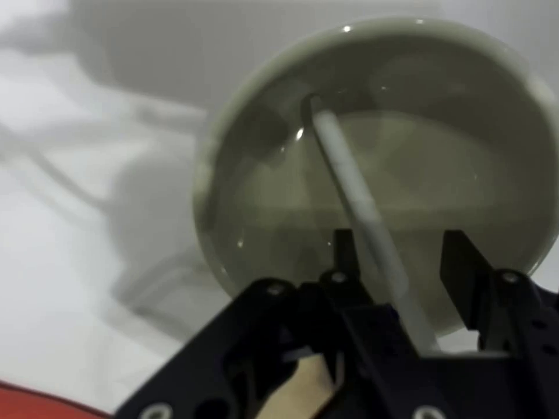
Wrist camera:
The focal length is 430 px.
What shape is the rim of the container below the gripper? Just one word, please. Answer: Round
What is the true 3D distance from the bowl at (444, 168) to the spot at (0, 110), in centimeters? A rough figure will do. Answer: 21 cm
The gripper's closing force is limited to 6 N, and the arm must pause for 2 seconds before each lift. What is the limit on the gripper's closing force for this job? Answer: The gripper's closing force is limited to 6 N.
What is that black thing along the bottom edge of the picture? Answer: The robot's gripper
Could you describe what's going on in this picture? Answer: A black gripper is reaching over a bowl that has a thin, pale stick-like object leaning in it. The bowl sits on a white surface with soft shadows to its left, and a bit of something red shows in the bottom left corner.
